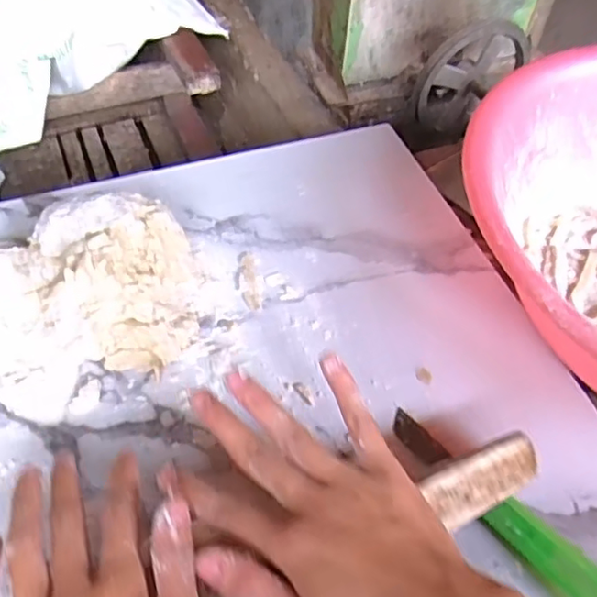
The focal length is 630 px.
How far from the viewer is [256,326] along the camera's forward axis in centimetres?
47.7

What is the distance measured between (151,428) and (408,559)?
0.193 metres

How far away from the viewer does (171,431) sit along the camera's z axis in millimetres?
426

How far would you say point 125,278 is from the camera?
0.455 m

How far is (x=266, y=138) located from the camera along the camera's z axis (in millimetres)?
1135

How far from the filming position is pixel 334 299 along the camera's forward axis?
49.6 centimetres

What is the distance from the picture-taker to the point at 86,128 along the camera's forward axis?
1.202 metres

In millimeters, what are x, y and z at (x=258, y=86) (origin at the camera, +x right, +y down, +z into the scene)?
(-70, -367, 1070)

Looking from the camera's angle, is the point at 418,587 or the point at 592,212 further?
the point at 592,212

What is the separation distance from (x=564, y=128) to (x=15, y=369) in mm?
498

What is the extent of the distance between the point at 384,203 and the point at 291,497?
1.001ft

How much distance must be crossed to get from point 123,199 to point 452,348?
0.274 meters

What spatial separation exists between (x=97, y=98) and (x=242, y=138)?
0.274 meters

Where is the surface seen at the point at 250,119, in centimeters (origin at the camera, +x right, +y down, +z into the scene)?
(-8.9, -33.2, 115.3)

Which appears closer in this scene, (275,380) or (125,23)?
(275,380)

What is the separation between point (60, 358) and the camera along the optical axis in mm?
451

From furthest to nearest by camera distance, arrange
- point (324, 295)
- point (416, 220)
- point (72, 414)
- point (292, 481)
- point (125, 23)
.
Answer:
1. point (125, 23)
2. point (416, 220)
3. point (324, 295)
4. point (72, 414)
5. point (292, 481)

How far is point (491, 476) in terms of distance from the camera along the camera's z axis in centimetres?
38.0

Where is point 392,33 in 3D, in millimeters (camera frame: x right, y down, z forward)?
(141, -401, 923)

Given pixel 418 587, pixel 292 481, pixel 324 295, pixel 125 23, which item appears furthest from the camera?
pixel 125 23

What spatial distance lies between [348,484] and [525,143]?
1.153 ft

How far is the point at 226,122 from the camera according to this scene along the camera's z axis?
123.3 cm

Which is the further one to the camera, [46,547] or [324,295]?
[324,295]
